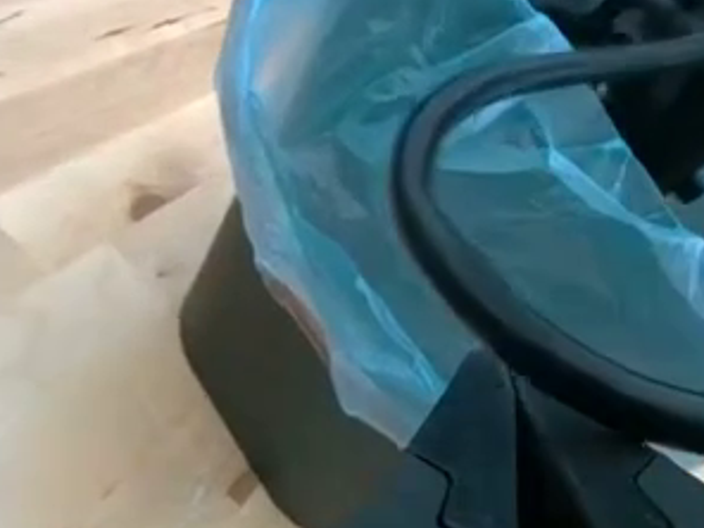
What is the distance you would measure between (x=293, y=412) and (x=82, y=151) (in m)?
0.18

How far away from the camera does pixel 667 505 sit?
2.43 inches

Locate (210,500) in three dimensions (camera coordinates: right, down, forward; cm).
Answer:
(-6.0, 10.2, 34.0)

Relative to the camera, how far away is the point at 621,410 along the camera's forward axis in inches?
3.01

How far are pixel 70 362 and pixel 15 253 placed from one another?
57mm

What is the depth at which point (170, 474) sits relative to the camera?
13.30 inches

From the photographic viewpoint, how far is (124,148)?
1.396ft

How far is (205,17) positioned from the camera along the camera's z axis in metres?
0.53

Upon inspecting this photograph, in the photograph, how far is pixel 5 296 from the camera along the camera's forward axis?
13.54 inches

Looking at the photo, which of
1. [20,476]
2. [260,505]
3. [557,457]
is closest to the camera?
[557,457]

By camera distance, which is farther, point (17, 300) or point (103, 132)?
point (103, 132)

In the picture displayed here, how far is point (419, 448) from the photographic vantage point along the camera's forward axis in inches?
2.94

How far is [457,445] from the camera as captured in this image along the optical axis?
2.93 inches

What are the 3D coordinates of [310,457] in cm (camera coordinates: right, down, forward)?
(-1.6, 8.1, 32.7)

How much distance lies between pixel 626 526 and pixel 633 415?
0.063 ft

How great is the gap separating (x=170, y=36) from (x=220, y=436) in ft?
0.86

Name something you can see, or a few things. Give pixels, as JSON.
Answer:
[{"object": "paler sky-blue bag", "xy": [367, 181]}]
